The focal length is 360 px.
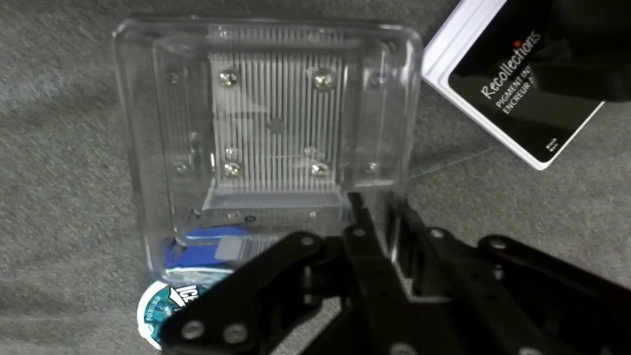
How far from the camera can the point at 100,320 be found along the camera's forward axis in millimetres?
268

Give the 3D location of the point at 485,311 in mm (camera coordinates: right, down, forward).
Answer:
(39, 30, 82)

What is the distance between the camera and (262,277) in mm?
100

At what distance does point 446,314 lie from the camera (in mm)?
91

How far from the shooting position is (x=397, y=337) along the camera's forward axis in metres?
0.072

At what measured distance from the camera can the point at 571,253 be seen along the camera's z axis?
1.015ft

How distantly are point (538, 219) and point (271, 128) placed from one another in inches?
9.09

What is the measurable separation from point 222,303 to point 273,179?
4.85 inches

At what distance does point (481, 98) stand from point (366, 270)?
0.183m

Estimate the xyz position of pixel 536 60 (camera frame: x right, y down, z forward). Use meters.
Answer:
(0.117, -0.063, 0.193)

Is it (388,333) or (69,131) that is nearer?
(388,333)

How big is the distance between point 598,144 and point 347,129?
8.31 inches

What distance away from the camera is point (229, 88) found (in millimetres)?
189

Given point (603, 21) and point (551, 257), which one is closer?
point (551, 257)

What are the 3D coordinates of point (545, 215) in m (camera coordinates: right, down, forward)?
(0.185, 0.029, 0.291)

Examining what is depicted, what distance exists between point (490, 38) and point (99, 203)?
10.68 inches

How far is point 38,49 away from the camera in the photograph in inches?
8.06

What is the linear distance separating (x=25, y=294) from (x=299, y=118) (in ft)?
0.755

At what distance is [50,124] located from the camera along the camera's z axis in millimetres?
220

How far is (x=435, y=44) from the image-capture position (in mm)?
224

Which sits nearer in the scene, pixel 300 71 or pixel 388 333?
pixel 388 333

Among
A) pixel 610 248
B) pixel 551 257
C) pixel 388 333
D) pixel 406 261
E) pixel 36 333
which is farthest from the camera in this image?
pixel 610 248

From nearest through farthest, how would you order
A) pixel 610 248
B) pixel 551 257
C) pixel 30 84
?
pixel 551 257 < pixel 30 84 < pixel 610 248
